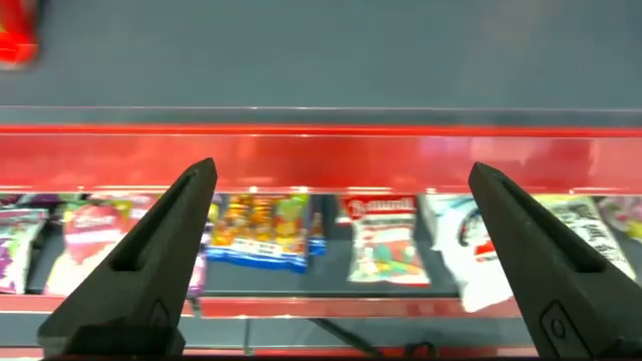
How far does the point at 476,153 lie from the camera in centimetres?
17.1

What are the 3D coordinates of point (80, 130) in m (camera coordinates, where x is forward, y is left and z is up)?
(0.169, 0.123, 0.030)

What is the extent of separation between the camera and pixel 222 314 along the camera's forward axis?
0.526 m

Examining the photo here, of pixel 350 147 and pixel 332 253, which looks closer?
pixel 350 147

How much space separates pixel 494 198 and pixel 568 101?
0.100 meters

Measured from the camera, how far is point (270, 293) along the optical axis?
1.664 ft

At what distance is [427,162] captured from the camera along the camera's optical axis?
173mm

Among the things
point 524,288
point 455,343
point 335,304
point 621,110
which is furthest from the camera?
point 455,343

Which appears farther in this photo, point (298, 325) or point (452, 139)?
point (298, 325)

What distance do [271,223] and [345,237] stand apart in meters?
0.127

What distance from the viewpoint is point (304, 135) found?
6.61 inches

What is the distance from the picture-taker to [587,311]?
70mm

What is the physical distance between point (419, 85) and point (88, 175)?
0.616ft

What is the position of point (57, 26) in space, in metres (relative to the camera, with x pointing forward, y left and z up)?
(0.209, 0.167, 0.104)

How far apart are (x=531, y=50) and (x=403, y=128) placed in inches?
3.81

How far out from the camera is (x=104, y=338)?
0.206 feet

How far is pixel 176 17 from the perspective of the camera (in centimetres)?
21.3

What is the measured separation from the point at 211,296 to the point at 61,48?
39.8cm

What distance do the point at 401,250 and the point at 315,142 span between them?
0.400 m

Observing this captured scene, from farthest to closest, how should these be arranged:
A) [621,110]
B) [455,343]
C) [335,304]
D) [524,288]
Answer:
[455,343]
[335,304]
[621,110]
[524,288]

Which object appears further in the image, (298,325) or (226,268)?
(298,325)

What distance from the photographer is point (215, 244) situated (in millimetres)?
517

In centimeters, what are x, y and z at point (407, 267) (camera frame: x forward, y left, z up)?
(52.0, -13.8, -12.4)
